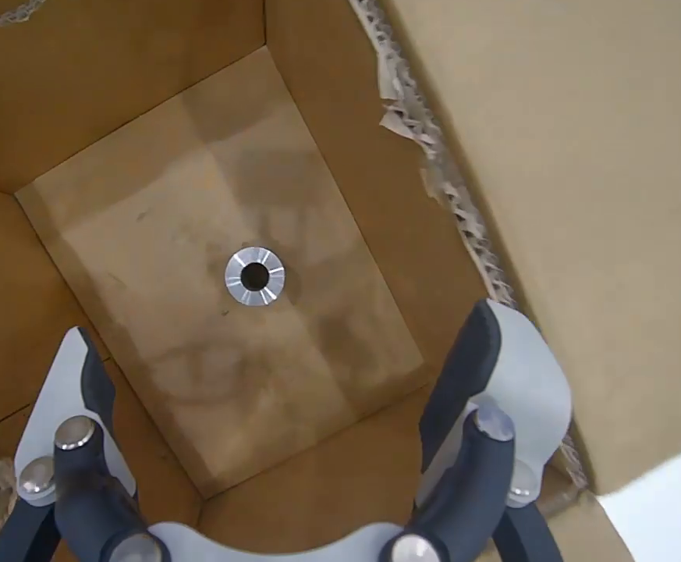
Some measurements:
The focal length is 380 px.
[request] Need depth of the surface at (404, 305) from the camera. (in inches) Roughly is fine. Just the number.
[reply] 11
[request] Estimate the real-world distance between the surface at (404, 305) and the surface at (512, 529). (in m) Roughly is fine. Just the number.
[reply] 0.21
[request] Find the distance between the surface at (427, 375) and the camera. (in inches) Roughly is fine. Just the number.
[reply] 13
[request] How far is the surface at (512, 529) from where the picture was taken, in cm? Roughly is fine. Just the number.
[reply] 8
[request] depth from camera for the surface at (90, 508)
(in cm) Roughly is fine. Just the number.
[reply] 6
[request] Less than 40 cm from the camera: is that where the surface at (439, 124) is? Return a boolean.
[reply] True
